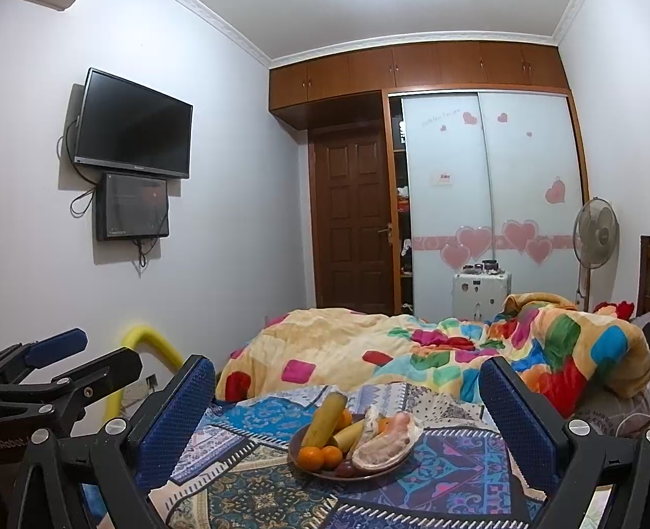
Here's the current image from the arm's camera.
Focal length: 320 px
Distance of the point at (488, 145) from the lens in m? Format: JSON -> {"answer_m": 1.98}
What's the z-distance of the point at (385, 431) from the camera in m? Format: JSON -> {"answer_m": 0.40}
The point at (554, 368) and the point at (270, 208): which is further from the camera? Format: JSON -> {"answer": "point at (270, 208)"}
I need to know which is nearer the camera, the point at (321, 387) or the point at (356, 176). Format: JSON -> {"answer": "point at (321, 387)"}
